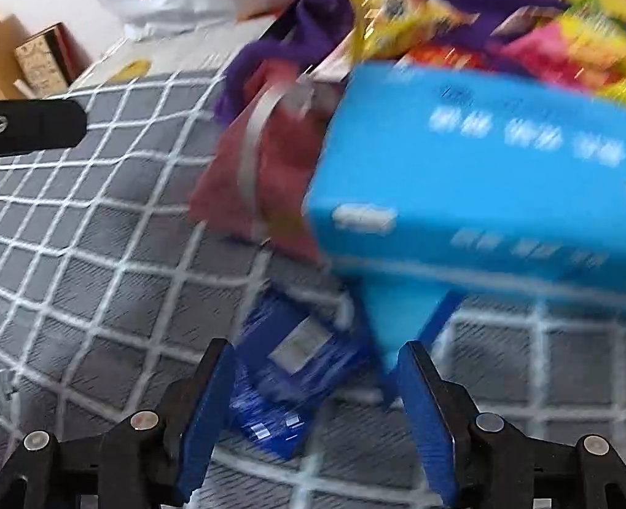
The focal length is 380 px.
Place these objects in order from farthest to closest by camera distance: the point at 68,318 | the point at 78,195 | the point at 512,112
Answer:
1. the point at 78,195
2. the point at 68,318
3. the point at 512,112

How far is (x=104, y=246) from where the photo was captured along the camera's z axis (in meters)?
0.199

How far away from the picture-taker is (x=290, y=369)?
0.437 feet

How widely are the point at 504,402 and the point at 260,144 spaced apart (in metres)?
0.144

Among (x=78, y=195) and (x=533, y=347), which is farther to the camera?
(x=78, y=195)

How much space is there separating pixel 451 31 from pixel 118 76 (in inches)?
12.42

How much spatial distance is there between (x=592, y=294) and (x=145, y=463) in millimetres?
157

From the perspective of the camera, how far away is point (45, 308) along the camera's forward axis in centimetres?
18.1

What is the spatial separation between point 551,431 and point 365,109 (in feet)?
0.477

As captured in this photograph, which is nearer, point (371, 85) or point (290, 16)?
point (371, 85)

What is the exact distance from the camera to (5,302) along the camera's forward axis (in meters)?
0.190

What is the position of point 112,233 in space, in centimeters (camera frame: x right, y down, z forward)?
(-11.9, -1.2, 20.3)

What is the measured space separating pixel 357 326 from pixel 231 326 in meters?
0.054

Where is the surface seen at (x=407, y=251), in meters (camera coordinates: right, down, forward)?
(0.033, -0.001, 0.130)

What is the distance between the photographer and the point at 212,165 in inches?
6.83

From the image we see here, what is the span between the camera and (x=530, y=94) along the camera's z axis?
0.126 metres

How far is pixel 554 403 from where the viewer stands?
0.392 feet

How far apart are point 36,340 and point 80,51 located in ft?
2.301

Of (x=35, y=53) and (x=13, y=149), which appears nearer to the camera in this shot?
(x=13, y=149)

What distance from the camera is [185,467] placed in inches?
2.63

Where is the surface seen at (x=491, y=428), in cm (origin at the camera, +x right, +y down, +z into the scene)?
(3.9, 3.9, 7.1)

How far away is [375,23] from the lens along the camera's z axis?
0.197 meters

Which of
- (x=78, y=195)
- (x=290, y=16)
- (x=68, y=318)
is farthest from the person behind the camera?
(x=290, y=16)
